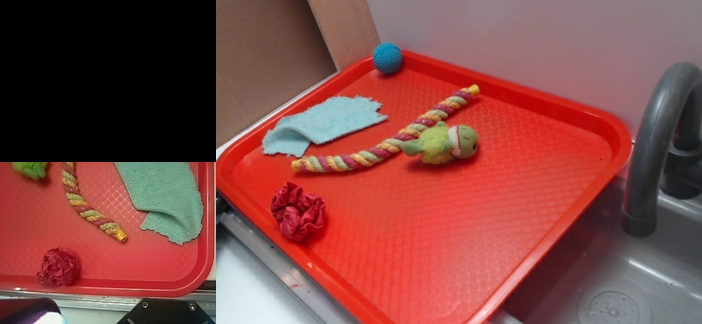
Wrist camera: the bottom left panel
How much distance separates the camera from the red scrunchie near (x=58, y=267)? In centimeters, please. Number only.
25

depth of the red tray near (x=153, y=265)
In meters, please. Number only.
0.28

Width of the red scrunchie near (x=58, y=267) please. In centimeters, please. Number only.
5

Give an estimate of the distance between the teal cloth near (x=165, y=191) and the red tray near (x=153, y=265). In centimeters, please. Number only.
10

